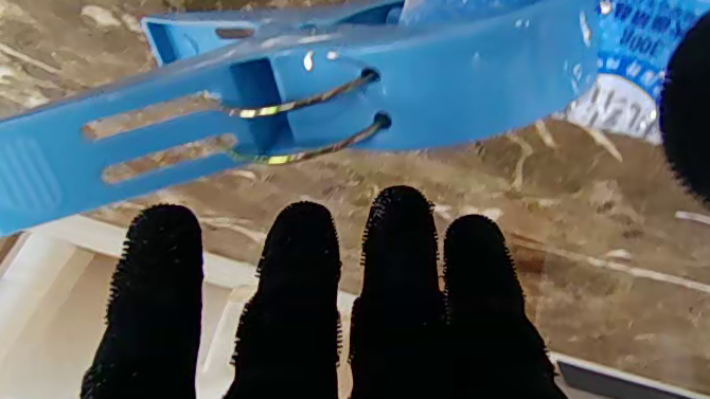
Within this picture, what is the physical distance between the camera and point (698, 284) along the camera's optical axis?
0.266 meters

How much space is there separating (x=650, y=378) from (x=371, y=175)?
28.5 cm

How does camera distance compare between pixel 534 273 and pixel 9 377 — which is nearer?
pixel 534 273

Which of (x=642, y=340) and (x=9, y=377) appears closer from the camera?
(x=642, y=340)

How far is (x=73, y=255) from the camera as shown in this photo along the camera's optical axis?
57.3 cm

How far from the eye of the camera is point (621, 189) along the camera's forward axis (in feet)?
0.712

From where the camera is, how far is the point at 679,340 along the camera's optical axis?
0.336m

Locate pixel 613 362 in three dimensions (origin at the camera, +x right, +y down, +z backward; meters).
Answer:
(0.182, 0.114, -0.403)

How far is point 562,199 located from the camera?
237 mm

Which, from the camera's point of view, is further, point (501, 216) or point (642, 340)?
point (642, 340)

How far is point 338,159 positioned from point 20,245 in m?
0.446

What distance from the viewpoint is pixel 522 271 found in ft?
1.028

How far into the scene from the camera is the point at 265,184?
12.40 inches

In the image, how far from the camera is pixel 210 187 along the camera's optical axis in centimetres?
34.0

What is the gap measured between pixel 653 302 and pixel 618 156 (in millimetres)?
136

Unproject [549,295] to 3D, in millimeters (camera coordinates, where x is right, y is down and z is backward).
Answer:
(113, 56, -333)

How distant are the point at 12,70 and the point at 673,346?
15.53 inches
